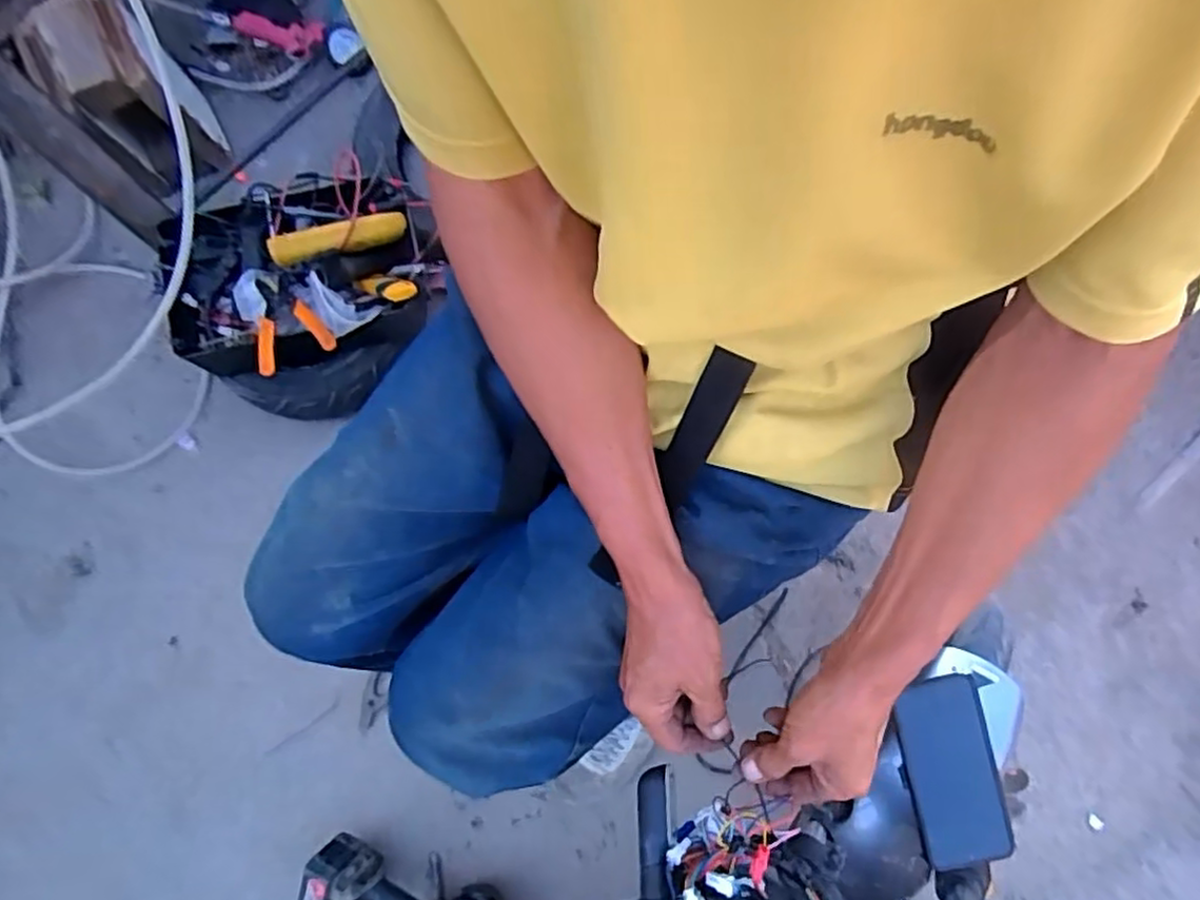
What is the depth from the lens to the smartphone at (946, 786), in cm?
66.2
